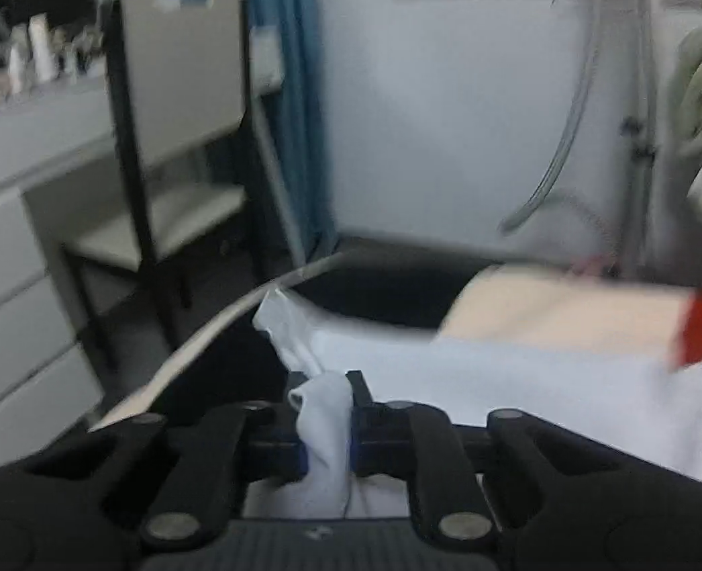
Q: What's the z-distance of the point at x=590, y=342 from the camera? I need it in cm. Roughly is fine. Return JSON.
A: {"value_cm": 22}
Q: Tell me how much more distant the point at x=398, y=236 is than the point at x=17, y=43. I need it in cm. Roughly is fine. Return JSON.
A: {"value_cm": 75}
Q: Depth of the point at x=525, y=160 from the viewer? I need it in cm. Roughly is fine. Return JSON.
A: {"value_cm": 129}
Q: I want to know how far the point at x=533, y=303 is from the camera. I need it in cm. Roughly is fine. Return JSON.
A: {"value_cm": 24}
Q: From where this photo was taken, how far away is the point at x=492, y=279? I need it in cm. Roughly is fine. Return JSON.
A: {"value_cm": 26}
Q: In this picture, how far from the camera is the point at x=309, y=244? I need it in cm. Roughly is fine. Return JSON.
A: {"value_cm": 165}
